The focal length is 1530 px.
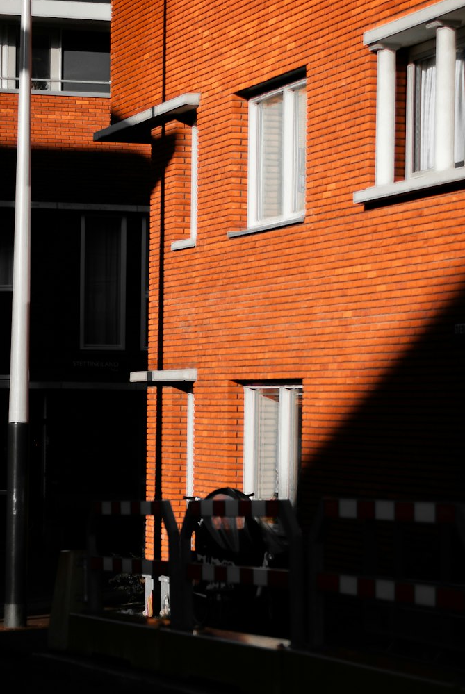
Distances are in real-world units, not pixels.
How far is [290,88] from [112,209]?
10854mm

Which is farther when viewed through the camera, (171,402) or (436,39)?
(171,402)

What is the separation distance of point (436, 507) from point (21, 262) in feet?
25.4

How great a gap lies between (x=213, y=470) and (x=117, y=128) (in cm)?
467

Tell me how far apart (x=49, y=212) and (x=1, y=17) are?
3574mm

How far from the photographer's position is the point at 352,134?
14038 millimetres

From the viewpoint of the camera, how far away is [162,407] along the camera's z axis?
1804 centimetres

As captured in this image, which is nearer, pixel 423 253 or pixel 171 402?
pixel 423 253

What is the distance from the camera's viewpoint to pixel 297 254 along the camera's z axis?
15.0m

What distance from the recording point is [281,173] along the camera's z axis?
15954 mm

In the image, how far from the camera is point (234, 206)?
644 inches

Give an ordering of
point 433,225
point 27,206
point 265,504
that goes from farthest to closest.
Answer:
point 27,206
point 433,225
point 265,504

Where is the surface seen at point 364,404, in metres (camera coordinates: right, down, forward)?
(1.17, 0.51, 13.64)

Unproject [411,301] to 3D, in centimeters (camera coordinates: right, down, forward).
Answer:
(151, -38, 1298)

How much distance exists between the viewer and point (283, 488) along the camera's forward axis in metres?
15.6

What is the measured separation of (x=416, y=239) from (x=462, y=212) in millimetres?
738

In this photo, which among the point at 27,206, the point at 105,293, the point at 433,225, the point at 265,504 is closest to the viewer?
the point at 265,504

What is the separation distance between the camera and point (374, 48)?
1367 cm

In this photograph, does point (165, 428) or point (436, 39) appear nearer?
point (436, 39)

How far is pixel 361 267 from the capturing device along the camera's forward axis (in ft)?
45.4

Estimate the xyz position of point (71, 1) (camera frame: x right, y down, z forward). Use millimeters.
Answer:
(-2746, -5898, 26447)

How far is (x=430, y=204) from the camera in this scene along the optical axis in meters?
12.7

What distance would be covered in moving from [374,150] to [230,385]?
11.8 ft
